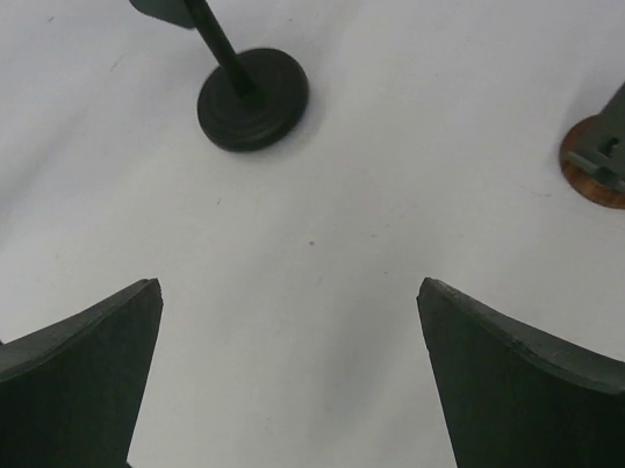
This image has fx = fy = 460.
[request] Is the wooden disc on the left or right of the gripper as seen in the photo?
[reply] right
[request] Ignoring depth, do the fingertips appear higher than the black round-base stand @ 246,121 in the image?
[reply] no
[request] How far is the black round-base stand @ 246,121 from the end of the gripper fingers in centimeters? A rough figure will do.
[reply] 33 cm
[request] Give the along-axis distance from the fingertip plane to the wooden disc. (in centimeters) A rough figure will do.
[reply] 20 cm
